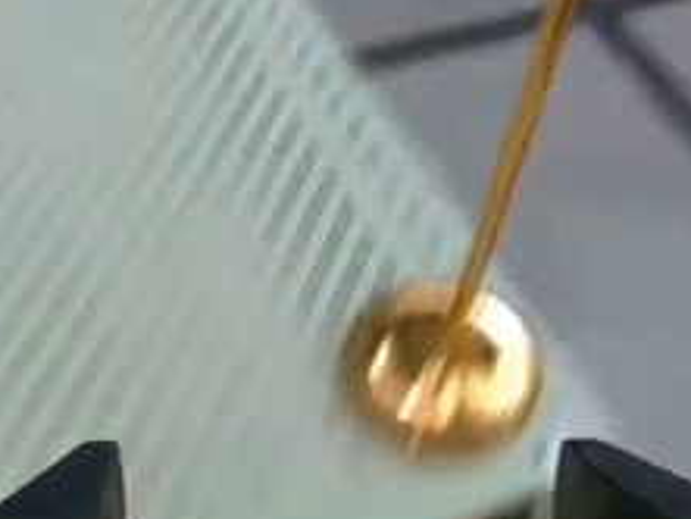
Input: Distance of the surface at [670, 104] from the lens?
A: 1.0 m
B: 2.0 m
Output: B
Input: For this image, determine the depth of the surface at [242, 345].
A: 0.4 m
B: 0.2 m
Output: A
Input: What's the distance from my viewpoint to the surface at [182, 339]? Report lengths in metres. Roughly is fine.
Output: 0.4 m
Input: hey which is further back, the surface at [661, 433] or the surface at [526, 214]
A: the surface at [526, 214]
B: the surface at [661, 433]
Output: A
